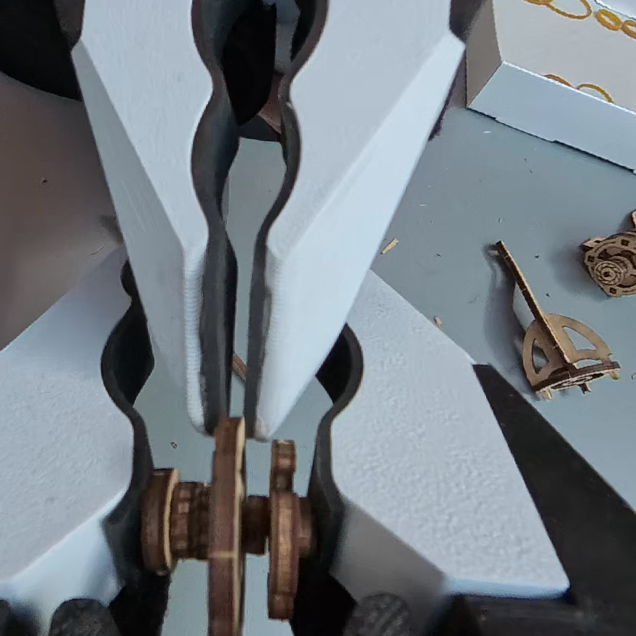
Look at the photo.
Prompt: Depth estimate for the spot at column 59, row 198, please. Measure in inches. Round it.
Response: 9

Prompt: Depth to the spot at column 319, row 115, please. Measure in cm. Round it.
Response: 8

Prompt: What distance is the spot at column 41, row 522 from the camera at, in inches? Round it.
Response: 3

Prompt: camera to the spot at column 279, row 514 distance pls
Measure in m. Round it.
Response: 0.08

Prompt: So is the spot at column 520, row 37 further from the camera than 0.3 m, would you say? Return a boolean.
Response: True

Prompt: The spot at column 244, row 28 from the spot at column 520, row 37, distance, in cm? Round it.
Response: 34

